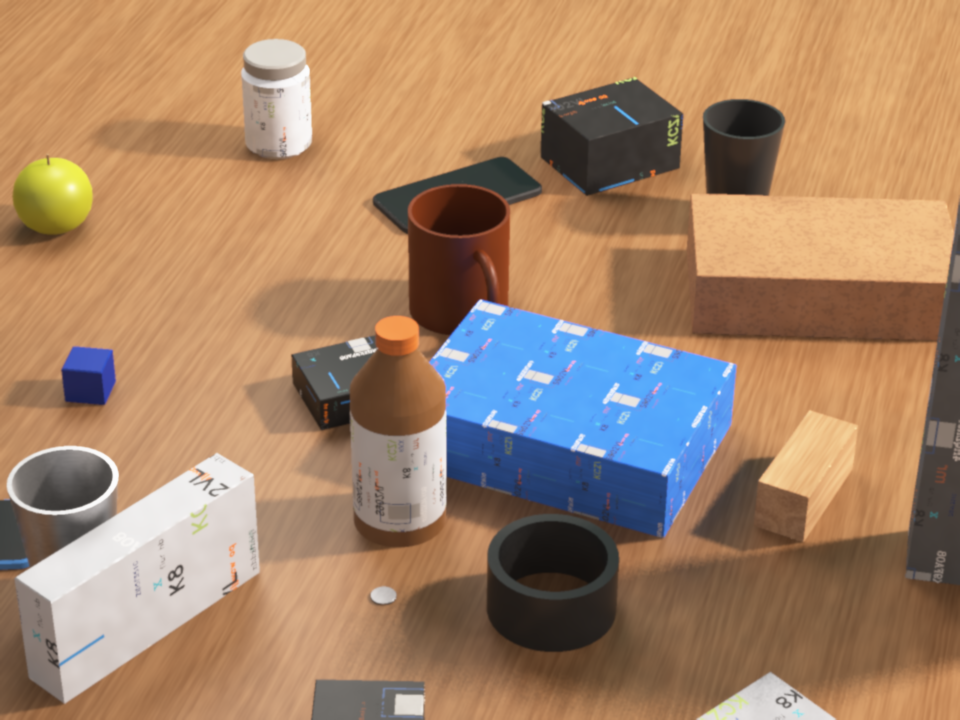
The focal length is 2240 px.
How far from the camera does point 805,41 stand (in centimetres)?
229.3

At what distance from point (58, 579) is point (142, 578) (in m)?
0.07

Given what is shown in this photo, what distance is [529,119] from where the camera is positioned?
2.15 m

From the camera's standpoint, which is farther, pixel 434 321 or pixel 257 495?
pixel 434 321

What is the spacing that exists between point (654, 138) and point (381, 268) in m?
0.29

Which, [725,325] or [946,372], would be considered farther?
[725,325]

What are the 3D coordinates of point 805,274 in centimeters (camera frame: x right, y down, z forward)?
(26.6, -7.0, 182.7)

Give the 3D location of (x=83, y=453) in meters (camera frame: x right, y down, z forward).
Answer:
(-0.274, 0.065, 1.548)

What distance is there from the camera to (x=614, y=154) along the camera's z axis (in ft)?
6.65

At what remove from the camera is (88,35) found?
2.29m

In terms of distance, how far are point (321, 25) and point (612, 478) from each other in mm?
849

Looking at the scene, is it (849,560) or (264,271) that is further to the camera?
(264,271)

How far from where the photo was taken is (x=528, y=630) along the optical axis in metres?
1.53

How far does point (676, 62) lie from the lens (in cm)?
225.3

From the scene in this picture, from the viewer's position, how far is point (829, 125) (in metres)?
2.15

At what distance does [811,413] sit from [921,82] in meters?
0.64

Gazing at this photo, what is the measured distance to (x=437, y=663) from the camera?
1.53m
